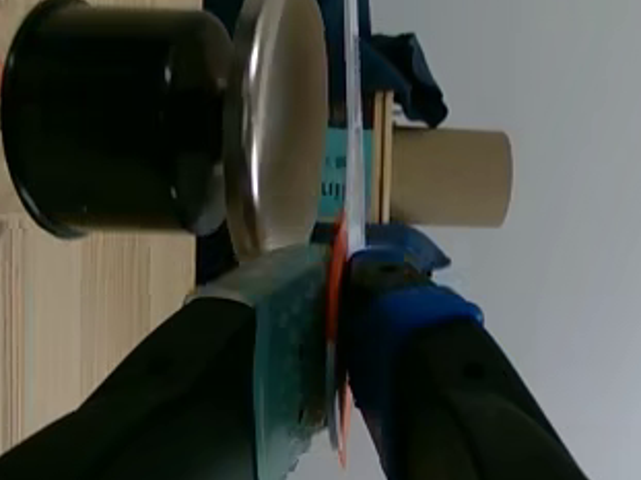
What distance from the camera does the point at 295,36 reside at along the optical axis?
0.13 metres

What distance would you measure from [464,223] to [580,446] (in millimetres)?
1146

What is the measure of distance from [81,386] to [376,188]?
10.71 inches

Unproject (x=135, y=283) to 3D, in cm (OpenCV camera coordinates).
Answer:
(-9.6, 2.3, 43.9)

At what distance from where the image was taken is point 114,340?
16.38 inches

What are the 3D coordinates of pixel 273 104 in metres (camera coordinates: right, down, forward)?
(-0.006, -0.019, 0.117)

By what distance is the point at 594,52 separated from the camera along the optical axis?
0.99 m

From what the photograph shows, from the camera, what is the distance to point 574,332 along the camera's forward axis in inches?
53.77

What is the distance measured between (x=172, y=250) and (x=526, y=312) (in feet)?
3.19

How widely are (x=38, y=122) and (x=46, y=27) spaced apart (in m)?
0.02

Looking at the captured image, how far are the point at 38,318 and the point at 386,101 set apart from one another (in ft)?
1.04

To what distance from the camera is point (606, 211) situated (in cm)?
116.1

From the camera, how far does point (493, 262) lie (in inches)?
50.34

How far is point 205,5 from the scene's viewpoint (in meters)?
0.56

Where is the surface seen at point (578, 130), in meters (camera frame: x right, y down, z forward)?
(0.352, -0.150, 1.073)

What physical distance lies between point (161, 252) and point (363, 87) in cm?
19.7

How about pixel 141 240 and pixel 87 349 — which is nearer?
pixel 87 349

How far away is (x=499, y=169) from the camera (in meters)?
0.61

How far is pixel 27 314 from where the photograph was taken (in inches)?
13.41
